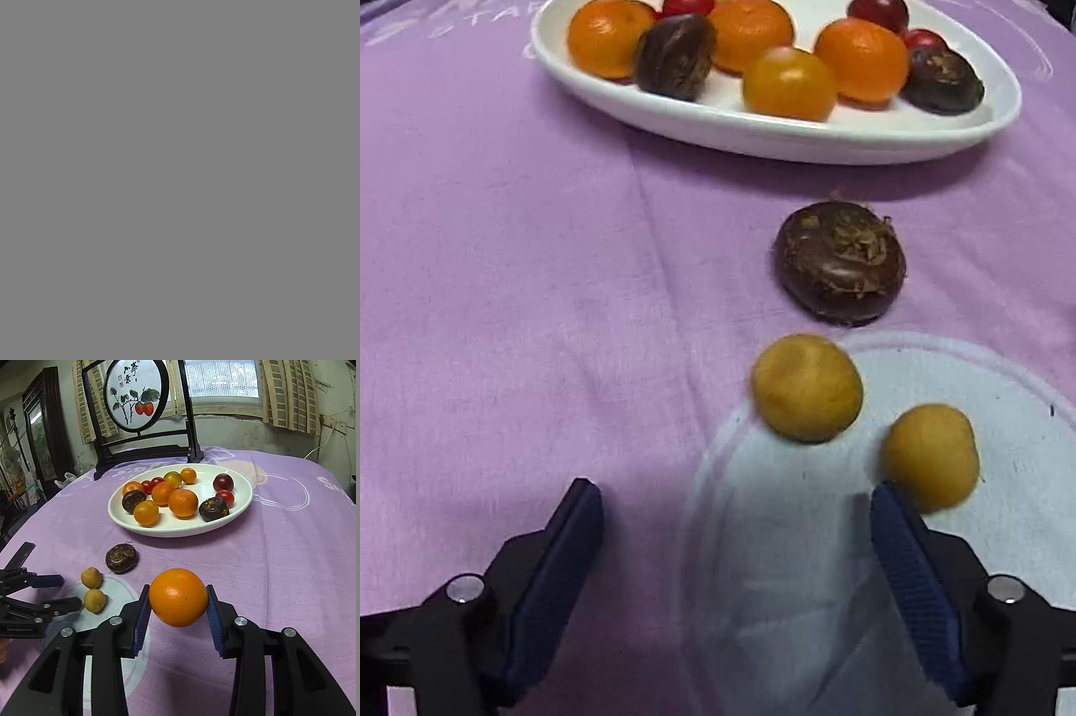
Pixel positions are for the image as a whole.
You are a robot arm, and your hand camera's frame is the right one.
How wide is the dark brown fruit at x=840, y=272 where the fingers would close on it?
(A) 4.1cm
(B) 2.1cm
(A) 4.1cm
Find the distance between the dark brown fruit at x=840, y=272 and the camera.
(A) 9.8cm
(B) 20.4cm
(C) 14.1cm
(C) 14.1cm
